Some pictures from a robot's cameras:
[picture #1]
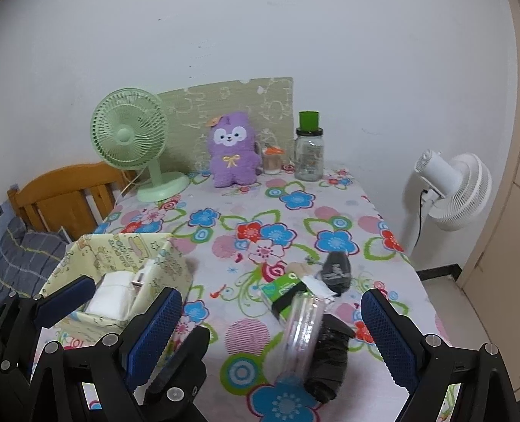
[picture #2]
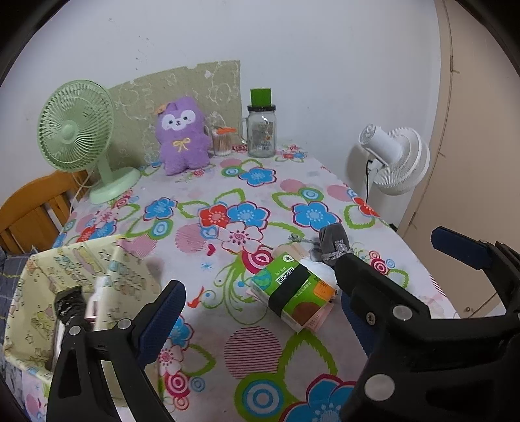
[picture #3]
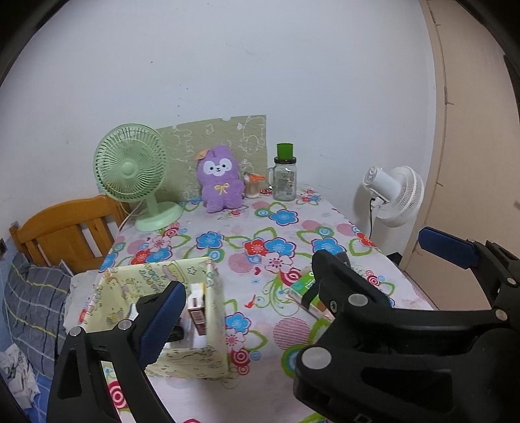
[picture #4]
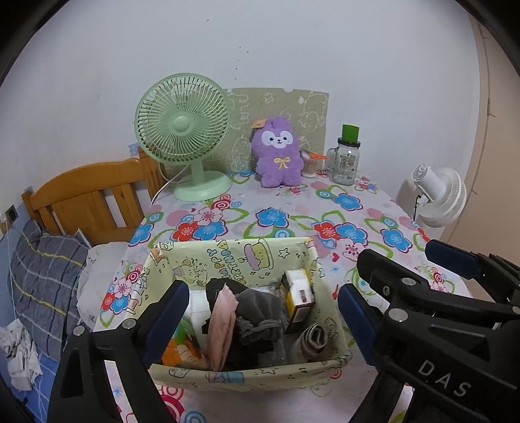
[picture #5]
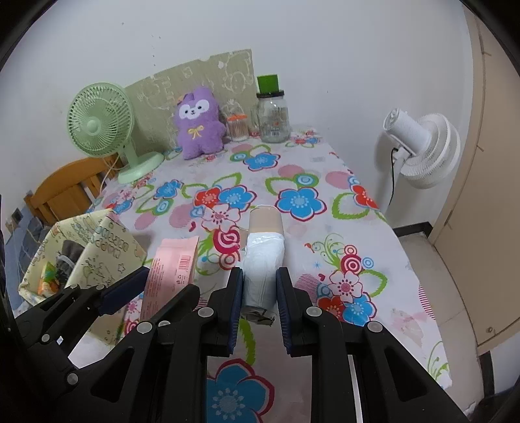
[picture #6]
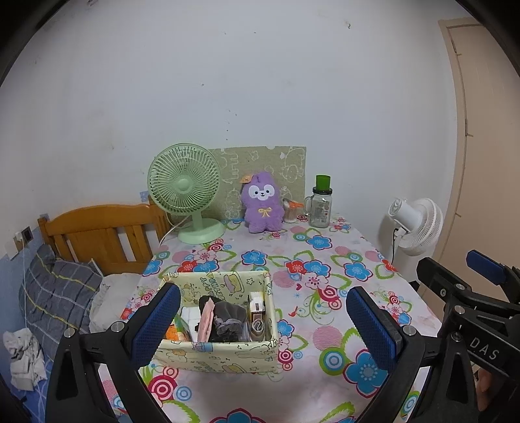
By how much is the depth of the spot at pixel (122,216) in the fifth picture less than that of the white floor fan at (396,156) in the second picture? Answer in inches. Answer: 7.5
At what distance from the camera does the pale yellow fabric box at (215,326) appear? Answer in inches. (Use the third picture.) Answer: 7.9
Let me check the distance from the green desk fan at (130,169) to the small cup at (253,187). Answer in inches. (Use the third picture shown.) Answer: 15.9
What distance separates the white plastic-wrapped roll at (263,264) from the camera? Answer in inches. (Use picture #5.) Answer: 5.0
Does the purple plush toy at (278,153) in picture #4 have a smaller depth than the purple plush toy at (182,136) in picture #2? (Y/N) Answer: N
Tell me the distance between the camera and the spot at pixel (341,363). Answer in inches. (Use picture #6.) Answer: 10.3
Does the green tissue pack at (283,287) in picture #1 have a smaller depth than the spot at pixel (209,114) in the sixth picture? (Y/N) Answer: Y
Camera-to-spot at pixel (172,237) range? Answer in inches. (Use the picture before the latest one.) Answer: 11.8
